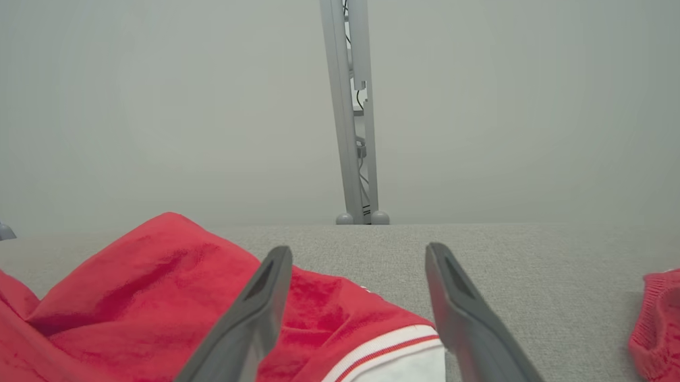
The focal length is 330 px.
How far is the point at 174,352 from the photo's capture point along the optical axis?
19.9 cm

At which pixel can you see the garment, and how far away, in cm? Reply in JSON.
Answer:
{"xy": [146, 312], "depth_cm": 21.9}

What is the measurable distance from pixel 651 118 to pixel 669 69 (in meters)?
0.076

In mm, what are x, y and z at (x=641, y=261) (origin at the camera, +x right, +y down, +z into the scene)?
(269, 63, 279)

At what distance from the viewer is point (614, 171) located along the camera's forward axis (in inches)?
22.03

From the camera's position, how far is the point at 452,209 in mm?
660

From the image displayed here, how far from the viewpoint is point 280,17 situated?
1.847 feet

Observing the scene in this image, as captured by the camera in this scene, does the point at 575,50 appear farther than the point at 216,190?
No

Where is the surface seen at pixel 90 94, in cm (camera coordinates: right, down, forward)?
(-50.1, -19.4, 68.2)

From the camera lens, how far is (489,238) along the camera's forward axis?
34.8 cm

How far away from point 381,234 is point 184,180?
0.525 metres

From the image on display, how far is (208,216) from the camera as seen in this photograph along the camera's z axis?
0.765 metres

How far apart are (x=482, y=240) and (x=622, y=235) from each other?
143 millimetres

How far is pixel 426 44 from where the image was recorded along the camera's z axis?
1.792 ft

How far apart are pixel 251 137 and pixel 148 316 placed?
488 mm

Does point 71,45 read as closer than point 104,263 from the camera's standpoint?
No

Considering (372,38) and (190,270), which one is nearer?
(190,270)

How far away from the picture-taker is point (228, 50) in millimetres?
600
